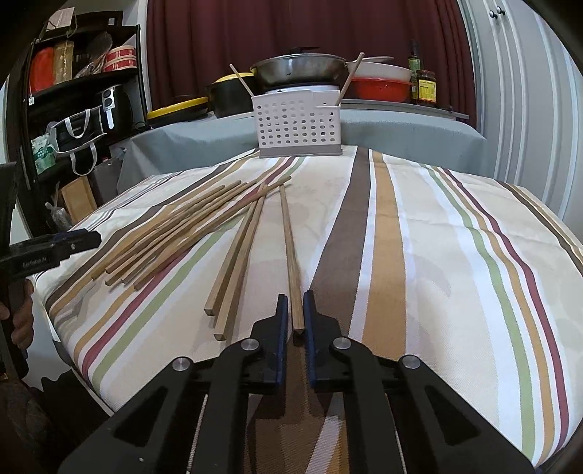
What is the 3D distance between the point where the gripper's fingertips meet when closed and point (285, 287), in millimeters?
21

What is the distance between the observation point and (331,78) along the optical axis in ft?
1.837

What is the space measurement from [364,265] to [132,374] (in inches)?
6.90

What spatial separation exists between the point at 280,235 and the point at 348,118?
18.45 inches

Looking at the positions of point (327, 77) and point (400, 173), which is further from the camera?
point (327, 77)

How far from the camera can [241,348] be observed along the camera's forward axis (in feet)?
0.228

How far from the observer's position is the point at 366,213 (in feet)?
0.728

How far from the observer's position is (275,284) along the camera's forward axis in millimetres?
150

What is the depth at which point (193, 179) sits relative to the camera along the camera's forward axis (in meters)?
0.421

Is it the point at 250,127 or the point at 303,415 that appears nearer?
the point at 303,415

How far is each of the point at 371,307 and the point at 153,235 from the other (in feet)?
0.785

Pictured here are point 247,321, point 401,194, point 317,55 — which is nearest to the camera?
point 247,321

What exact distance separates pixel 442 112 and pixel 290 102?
46.0 cm

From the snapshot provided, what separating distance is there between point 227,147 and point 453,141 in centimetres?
65.5

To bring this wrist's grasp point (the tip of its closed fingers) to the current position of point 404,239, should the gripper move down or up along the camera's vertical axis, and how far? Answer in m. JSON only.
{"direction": "up", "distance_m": 0.042}

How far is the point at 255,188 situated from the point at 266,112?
0.222m

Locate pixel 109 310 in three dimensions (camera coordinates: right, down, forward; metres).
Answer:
(-0.158, 0.056, 0.134)

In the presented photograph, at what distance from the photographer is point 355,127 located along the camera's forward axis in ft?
1.642

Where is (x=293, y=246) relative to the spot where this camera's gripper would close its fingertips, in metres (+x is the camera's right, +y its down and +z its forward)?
(-0.002, -0.036, 0.053)

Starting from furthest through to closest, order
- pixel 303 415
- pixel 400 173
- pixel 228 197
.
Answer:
pixel 400 173 → pixel 228 197 → pixel 303 415

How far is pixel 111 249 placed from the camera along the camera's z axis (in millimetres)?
219

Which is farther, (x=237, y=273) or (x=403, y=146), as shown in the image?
(x=403, y=146)

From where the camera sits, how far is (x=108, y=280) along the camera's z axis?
0.154 m

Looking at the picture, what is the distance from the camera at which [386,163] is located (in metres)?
0.389

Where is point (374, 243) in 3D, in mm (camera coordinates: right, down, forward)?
(67, -2, 177)

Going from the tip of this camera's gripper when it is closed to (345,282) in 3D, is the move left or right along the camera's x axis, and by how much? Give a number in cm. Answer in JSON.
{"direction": "right", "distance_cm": 3.3}

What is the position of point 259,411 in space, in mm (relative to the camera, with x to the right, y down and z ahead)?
(-16, 76, 81)
